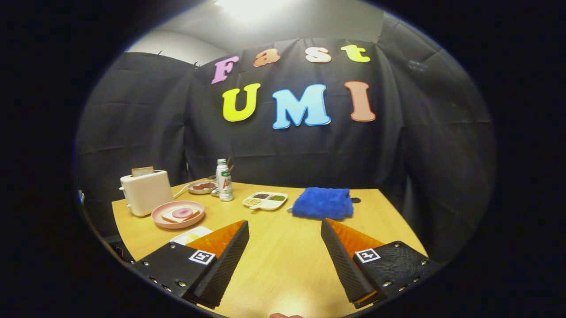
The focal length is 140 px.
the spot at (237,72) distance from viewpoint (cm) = 82.5
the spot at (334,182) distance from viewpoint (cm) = 71.6
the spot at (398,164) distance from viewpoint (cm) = 61.3
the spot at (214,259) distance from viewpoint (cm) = 6.3
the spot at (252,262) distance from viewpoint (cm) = 19.4
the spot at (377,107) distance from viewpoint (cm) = 59.7
